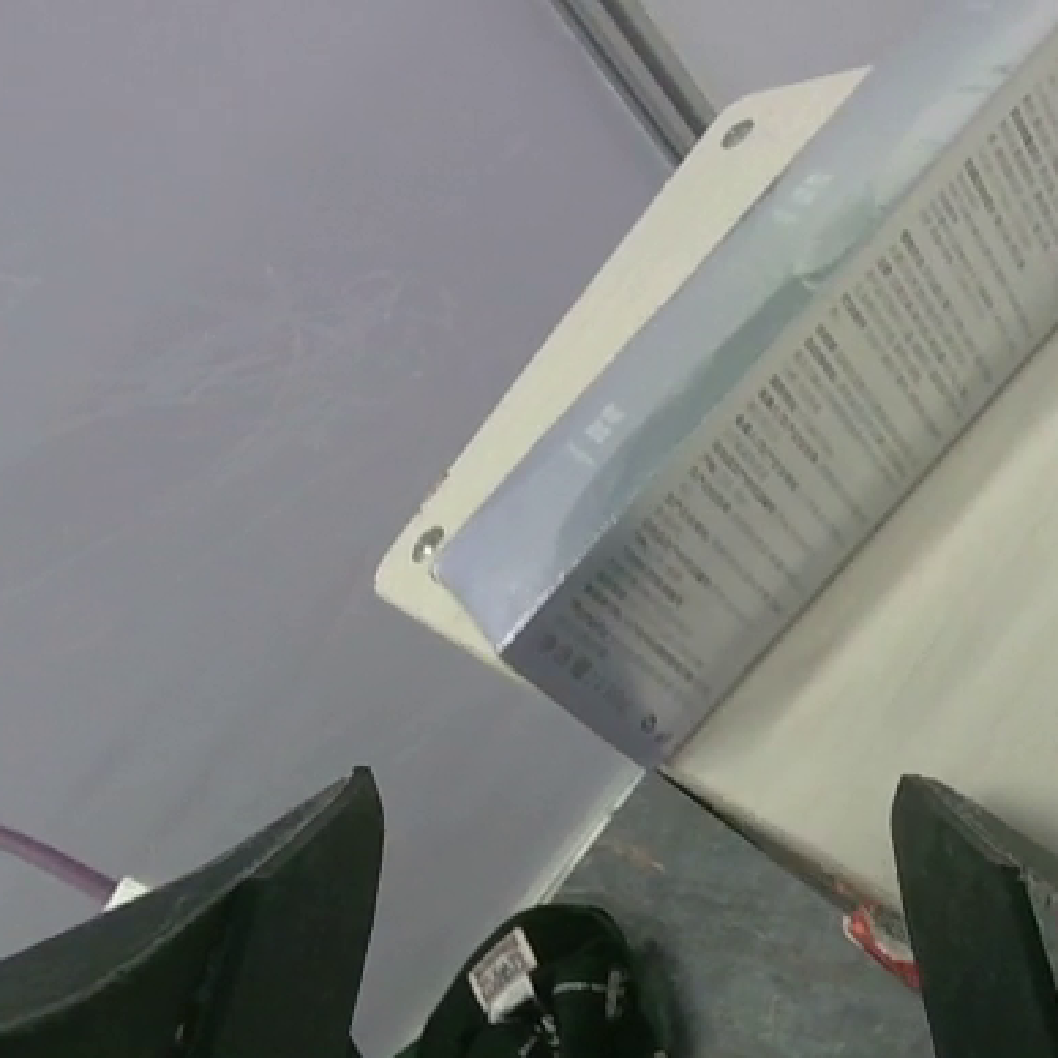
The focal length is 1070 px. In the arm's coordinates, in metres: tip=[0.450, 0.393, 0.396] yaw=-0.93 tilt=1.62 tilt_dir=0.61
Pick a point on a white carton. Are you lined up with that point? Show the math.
White carton: pixel (993, 164)
Spot straight below the gripper: (758, 903)
Error right in the picture ≈ 0.079 m
Error up in the picture ≈ 0.084 m
Picture right, in the arm's axes = (cos(yaw), sin(yaw)) = (cos(-0.93), sin(-0.93)) = (0.598, -0.802)
Picture up, in the arm's axes = (-sin(yaw), cos(yaw)) = (0.802, 0.598)
Move = error right × picture right + error up × picture up = 0.079 × (0.598, -0.802) + 0.084 × (0.802, 0.598) = (0.115, -0.013) m
New position = tip + move = (0.450, 0.393) + (0.115, -0.013) = (0.565, 0.380) m
Distance to move = √(0.115² + (-0.013)²) = 0.116 m
Lined up (within 0.02 m)? 0.116 ≥ 0.02, so no
